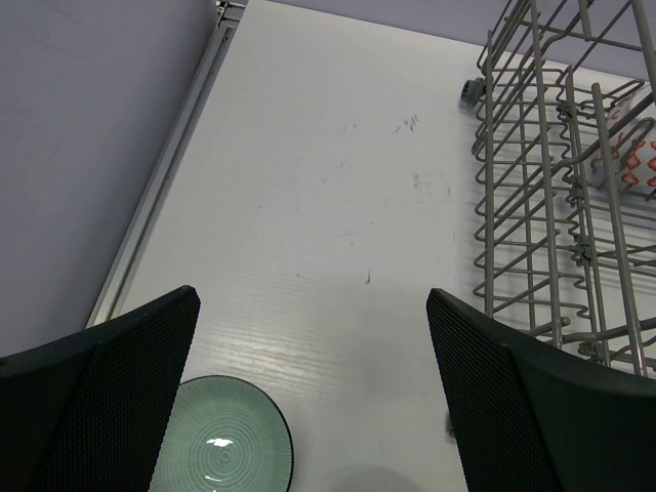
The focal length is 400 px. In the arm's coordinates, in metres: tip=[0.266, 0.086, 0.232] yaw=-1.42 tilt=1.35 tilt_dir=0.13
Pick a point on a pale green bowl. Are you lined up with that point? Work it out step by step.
Pale green bowl: pixel (227, 443)
Going straight down, the gripper lands at: (294, 384)
Gap right in the picture ≈ -0.051 m
Gap up in the picture ≈ -0.048 m
Picture right, in the arm's axes = (cos(yaw), sin(yaw)) = (cos(-1.42), sin(-1.42)) = (0.150, -0.989)
Picture up, in the arm's axes = (-sin(yaw), cos(yaw)) = (0.989, 0.150)
Move = gap right × picture right + gap up × picture up = -0.051 × (0.150, -0.989) + (-0.048) × (0.989, 0.150) = (-0.055, 0.043) m
Goal = tip + move = (0.266, 0.086) + (-0.055, 0.043) = (0.211, 0.129) m
Length of the move = √((-0.055)² + 0.043²) = 0.070 m
Lined up (within 0.02 m)? 0.070 ≥ 0.02, so no
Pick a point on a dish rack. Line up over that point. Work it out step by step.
Dish rack: pixel (566, 258)
Going straight down, the gripper lands at: (294, 384)
Gap right in the picture ≈ 0.285 m
Gap up in the picture ≈ 0.135 m
Picture right, in the arm's axes = (cos(yaw), sin(yaw)) = (cos(-1.42), sin(-1.42)) = (0.150, -0.989)
Picture up, in the arm's axes = (-sin(yaw), cos(yaw)) = (0.989, 0.150)
Move = gap right × picture right + gap up × picture up = 0.285 × (0.150, -0.989) + 0.135 × (0.989, 0.150) = (0.176, -0.262) m
Goal = tip + move = (0.266, 0.086) + (0.176, -0.262) = (0.442, -0.176) m
Length of the move = √(0.176² + (-0.262)²) = 0.316 m
Lined up before moving (within 0.02 m)? 0.316 ≥ 0.02, so no
